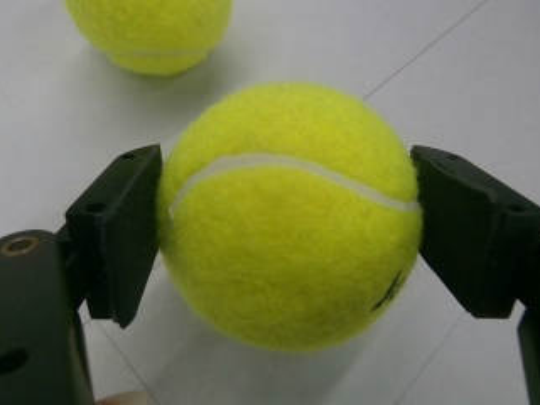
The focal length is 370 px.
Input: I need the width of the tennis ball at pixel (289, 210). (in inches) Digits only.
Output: 2.7
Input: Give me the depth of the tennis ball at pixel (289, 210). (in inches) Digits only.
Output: 3.1
